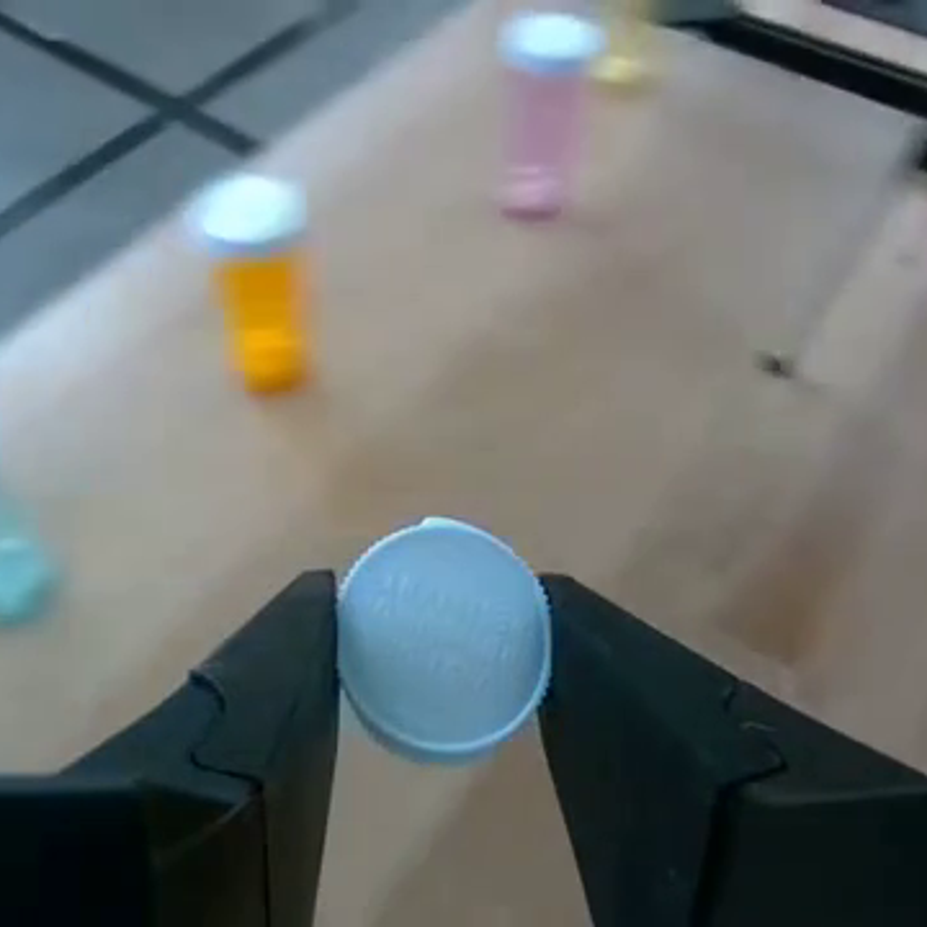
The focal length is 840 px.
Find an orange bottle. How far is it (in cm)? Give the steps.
Position in the image: (251, 207)
Endpoints: (218, 283), (303, 282)
Apparent size = sqrt((303 - 218)**2 + (283 - 282)**2) = 85 px
Actual size ~ 2.2 cm
Distance from the camera = focal length * actual size / apparent size = 840 * 2.2 / 85 = 21.7 cm
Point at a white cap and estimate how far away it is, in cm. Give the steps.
Position in the image: (446, 614)
Endpoints: (444, 518), (444, 760)
Apparent size = 760 - 518 = 242 px
Actual size ~ 2.8 cm
Distance from the camera = focal length * actual size / apparent size = 840 * 2.8 / 242 = 9.7 cm
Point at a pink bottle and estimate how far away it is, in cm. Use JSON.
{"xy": [549, 39], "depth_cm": 25.0}
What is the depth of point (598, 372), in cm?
25.5
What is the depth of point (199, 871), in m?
0.04
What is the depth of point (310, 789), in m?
0.07
